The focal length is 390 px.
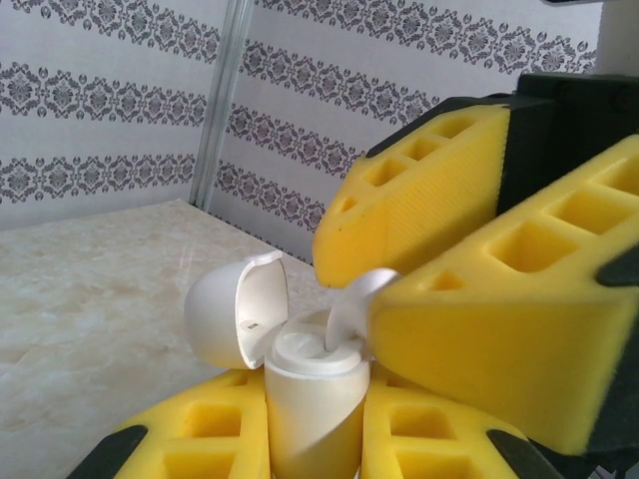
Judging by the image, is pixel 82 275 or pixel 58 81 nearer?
pixel 82 275

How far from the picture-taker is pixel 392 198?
3.87 inches

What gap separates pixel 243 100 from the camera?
863 millimetres

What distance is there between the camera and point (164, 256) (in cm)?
64.9

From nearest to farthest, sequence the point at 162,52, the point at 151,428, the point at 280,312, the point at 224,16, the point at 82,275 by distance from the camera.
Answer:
1. the point at 151,428
2. the point at 280,312
3. the point at 82,275
4. the point at 162,52
5. the point at 224,16

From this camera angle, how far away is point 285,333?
3.15 inches

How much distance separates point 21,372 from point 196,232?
1.411 feet

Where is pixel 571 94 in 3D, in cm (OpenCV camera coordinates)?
(7.1, -4.1, 10.7)

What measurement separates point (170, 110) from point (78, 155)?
0.684 feet

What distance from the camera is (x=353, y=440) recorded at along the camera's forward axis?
0.074 metres

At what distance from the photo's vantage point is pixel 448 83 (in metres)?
0.682

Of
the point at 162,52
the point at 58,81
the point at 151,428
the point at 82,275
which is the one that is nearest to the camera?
the point at 151,428

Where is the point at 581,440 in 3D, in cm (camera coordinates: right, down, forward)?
(4.3, 3.1, 6.1)

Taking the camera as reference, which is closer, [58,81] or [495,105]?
[495,105]

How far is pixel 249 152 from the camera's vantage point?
2.910 feet

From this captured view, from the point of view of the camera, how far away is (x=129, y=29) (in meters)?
0.640

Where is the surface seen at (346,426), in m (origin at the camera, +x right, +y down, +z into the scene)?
(0.006, 0.034, 0.072)

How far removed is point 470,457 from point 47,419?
0.400 metres

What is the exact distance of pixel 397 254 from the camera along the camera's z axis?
0.106m

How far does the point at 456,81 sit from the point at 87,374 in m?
0.691

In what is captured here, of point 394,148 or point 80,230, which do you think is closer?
point 394,148
